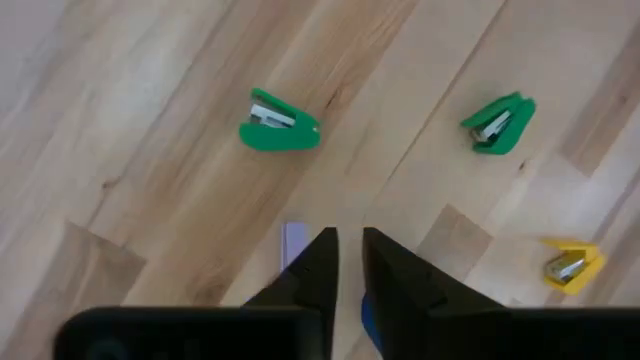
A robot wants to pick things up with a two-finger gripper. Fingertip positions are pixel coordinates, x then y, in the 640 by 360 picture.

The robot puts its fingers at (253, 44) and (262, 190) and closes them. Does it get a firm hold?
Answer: Yes

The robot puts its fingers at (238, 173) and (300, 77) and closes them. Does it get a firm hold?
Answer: Yes

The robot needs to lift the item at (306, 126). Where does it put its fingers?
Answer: [[263, 173], [296, 85]]

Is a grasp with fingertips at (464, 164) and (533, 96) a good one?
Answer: Yes

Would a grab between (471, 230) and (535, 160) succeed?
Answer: No

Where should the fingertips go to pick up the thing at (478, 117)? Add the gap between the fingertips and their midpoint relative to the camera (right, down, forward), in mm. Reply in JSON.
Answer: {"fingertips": [[481, 89], [510, 157]], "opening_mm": 49, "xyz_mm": [107, -36, 198]}

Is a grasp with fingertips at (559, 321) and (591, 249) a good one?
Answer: No

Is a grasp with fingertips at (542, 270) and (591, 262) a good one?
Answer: Yes

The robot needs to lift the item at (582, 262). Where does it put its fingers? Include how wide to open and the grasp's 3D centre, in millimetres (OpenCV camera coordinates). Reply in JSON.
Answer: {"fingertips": [[548, 299], [583, 225]], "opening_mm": 59, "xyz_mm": [177, 58, 232]}

